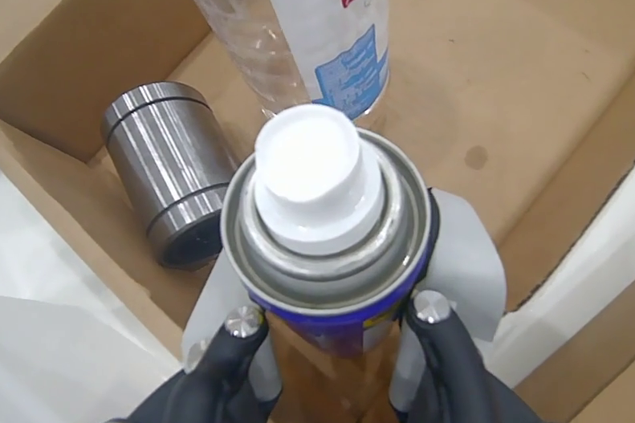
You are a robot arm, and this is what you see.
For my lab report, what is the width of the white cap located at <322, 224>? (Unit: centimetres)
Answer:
2.4 centimeters.
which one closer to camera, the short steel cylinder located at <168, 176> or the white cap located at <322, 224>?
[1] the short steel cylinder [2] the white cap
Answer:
2
